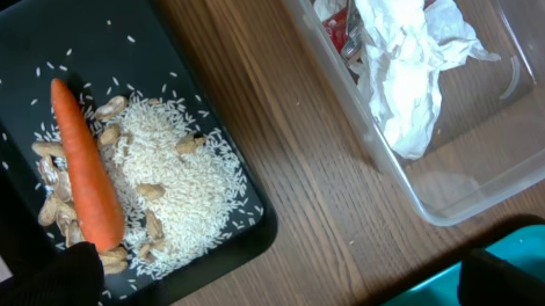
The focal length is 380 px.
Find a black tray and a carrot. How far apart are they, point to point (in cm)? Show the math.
Black tray: pixel (0, 24), depth ≈ 29.0 cm
Carrot: pixel (93, 192), depth ≈ 27.9 cm
Offset across the image ≈ 15.1 cm
Depth offset = 29.0 − 27.9 = 1.1 cm
Total distance = √(offset across the image² + depth offset²) = √(15.1² + 1.1²) = 15.1 cm
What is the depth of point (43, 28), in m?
0.292
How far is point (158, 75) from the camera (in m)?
0.301
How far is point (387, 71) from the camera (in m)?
0.262
